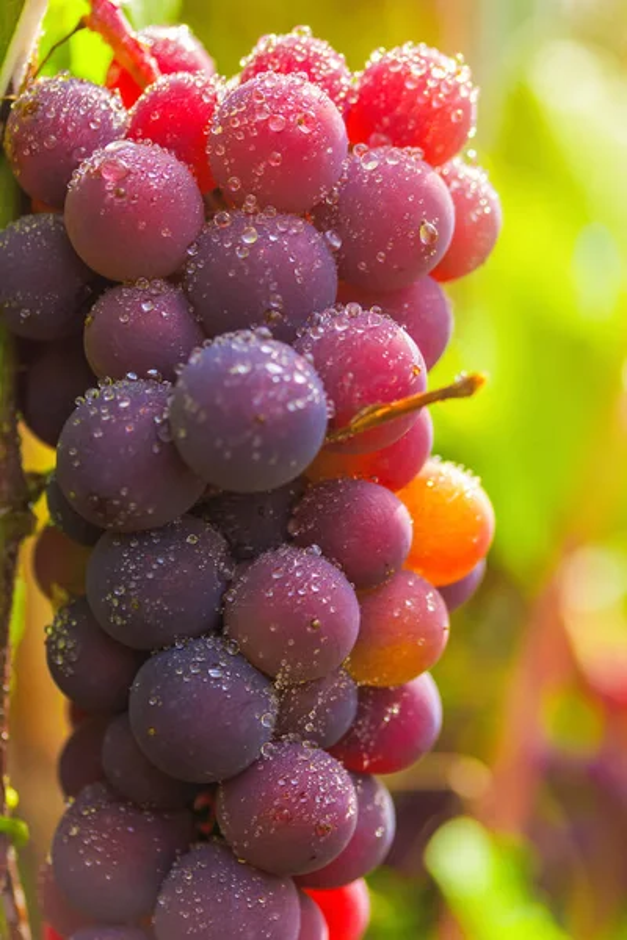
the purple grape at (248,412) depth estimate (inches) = 5.2
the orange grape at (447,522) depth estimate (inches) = 6.7
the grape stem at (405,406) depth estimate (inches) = 5.6
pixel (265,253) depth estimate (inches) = 5.8
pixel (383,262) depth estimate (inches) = 6.0
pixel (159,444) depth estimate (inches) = 5.5
